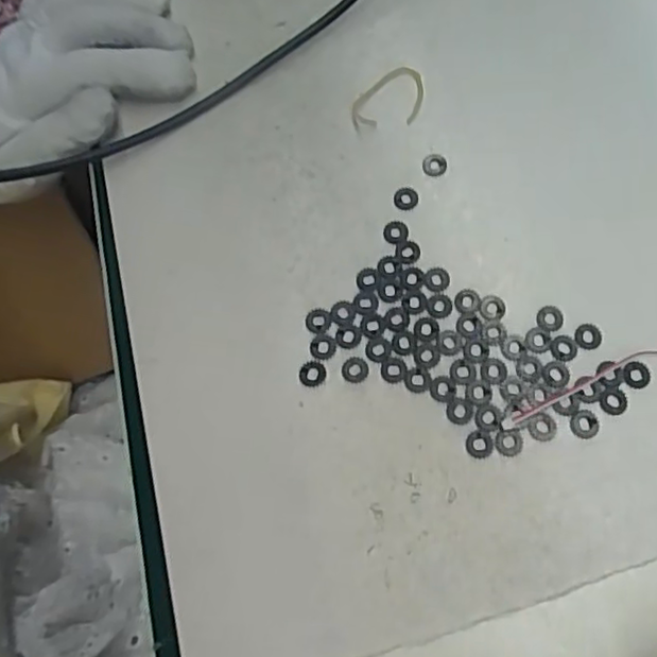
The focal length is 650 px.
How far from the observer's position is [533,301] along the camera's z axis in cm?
26.0

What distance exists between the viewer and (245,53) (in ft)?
1.020

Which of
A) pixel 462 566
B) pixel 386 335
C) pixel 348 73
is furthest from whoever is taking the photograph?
pixel 348 73

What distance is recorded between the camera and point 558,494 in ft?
0.797

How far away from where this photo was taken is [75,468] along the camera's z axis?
40.2cm

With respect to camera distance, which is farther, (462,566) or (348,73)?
(348,73)

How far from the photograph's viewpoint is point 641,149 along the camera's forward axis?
0.882 feet

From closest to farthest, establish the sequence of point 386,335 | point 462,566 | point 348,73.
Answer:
point 462,566 < point 386,335 < point 348,73

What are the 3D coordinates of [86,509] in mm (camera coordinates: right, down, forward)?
(-124, 92, 384)

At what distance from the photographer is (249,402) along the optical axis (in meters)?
0.269

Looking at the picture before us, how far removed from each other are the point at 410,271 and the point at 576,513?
0.369ft

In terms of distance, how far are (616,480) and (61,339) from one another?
0.334m

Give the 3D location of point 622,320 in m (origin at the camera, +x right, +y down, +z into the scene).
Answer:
(0.120, -0.004, 0.253)

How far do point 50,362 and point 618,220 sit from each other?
0.345 m

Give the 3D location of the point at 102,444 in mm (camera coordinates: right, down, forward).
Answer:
(-126, 63, 410)

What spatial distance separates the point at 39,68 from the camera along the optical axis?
0.999ft

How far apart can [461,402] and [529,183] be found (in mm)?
100

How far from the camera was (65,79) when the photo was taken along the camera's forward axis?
301mm

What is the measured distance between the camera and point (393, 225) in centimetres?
27.7

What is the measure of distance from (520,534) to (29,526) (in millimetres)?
227

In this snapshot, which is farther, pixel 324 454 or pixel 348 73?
pixel 348 73

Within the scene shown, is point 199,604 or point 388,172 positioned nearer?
point 199,604

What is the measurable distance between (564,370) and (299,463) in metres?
0.108
